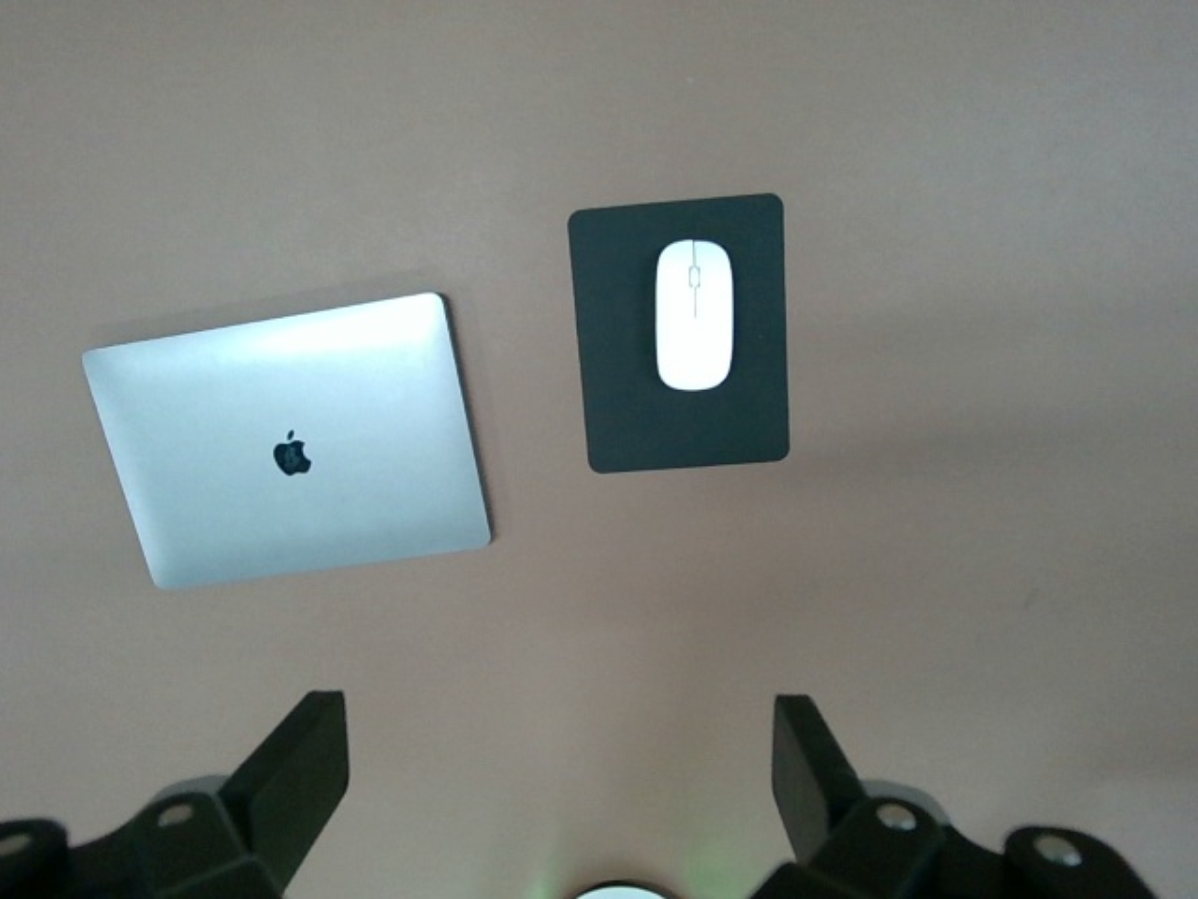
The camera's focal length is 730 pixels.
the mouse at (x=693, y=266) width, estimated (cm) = 5.8
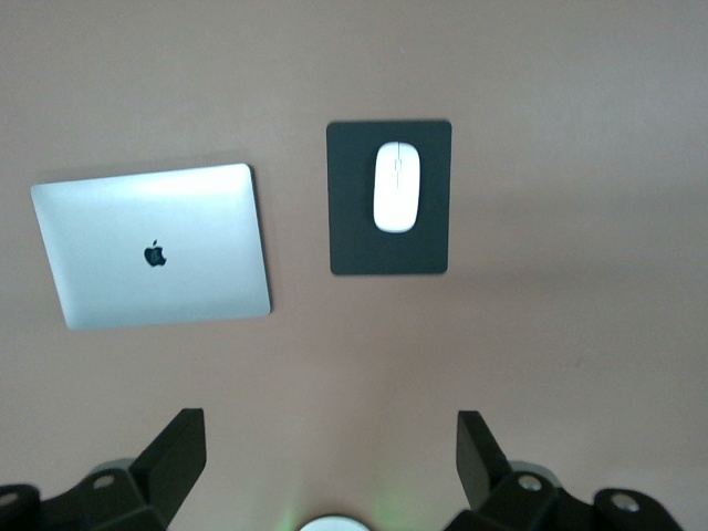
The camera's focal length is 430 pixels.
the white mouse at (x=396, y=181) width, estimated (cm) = 5.7
